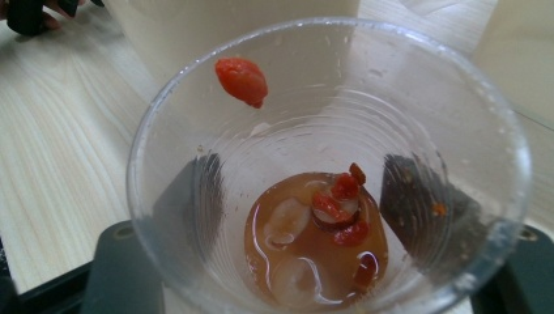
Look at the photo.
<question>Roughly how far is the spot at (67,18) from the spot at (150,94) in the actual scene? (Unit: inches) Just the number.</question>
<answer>7</answer>
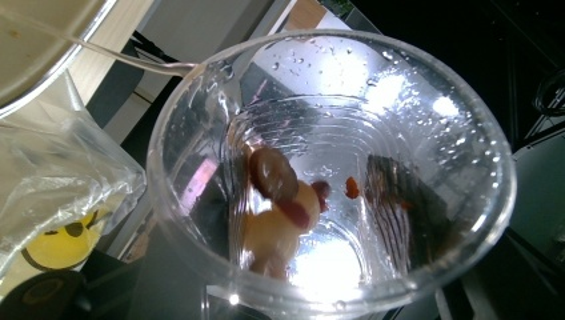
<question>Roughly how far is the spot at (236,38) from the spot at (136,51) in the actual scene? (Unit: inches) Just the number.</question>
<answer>31</answer>
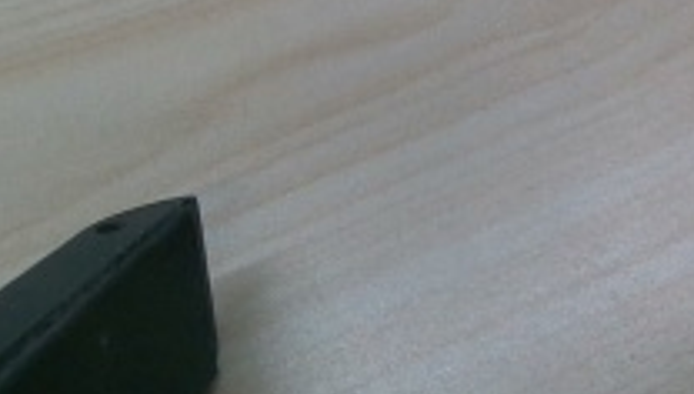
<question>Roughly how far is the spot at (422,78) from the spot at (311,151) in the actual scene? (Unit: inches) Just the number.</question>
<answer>1</answer>
